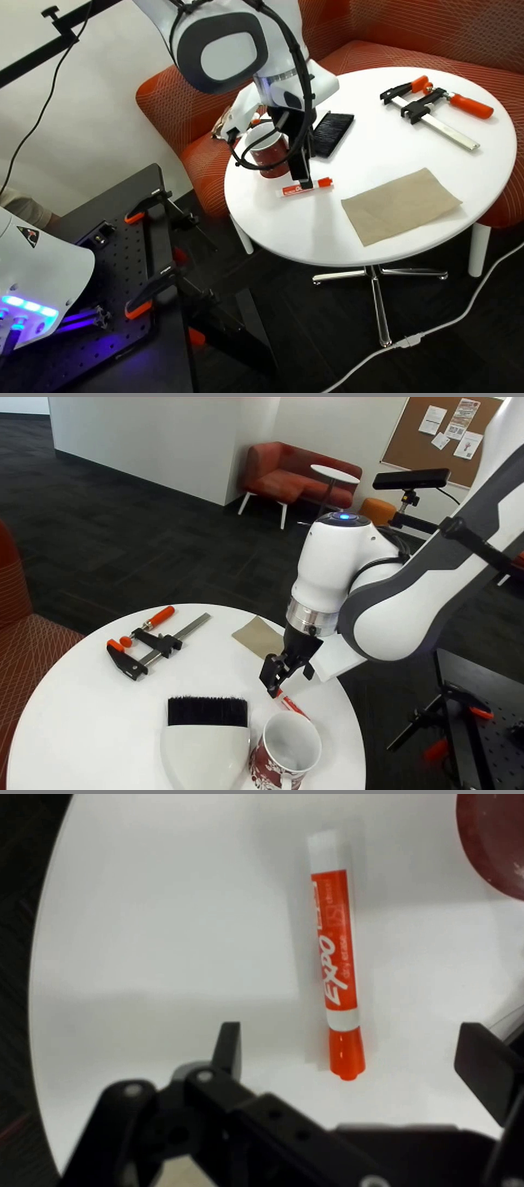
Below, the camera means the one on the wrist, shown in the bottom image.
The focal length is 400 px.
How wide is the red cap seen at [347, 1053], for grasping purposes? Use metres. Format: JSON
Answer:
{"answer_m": 0.018}
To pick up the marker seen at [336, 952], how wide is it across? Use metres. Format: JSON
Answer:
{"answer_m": 0.016}
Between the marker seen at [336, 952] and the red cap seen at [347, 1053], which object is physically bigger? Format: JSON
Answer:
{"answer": "marker"}
